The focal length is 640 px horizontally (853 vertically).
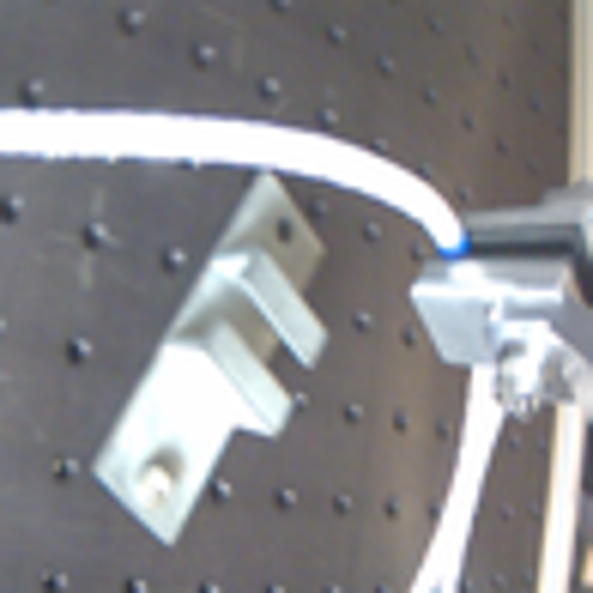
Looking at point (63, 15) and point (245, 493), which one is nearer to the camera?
point (63, 15)

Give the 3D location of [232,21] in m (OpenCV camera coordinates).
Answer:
(-0.021, -0.069, 0.205)

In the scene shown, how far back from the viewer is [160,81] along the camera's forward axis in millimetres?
190

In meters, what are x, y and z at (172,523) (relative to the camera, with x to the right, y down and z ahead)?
(-0.038, 0.052, 0.188)

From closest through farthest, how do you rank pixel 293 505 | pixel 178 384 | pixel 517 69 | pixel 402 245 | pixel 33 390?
pixel 33 390
pixel 178 384
pixel 293 505
pixel 402 245
pixel 517 69

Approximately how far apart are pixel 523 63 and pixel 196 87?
0.18 metres

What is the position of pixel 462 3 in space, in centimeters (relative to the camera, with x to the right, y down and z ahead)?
(7.6, -10.1, 27.3)

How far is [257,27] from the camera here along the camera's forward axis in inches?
8.27

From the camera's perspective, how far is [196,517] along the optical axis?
0.20m

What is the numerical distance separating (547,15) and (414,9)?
10.9 centimetres

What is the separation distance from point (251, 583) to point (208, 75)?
12.7cm

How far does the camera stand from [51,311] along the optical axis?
0.557 feet

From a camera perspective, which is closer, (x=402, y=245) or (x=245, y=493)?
(x=245, y=493)

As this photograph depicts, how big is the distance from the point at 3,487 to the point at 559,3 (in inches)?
12.82

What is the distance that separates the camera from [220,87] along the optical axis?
20.2 cm

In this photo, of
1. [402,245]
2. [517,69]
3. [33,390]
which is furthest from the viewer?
[517,69]

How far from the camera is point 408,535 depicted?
24.7cm

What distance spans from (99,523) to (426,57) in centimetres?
18.7

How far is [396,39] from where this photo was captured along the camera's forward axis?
0.811 feet

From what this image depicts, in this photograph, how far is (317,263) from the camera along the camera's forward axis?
8.77 inches

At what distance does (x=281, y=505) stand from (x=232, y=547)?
2.2 centimetres

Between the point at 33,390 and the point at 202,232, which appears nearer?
the point at 33,390

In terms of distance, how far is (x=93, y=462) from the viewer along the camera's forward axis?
176mm
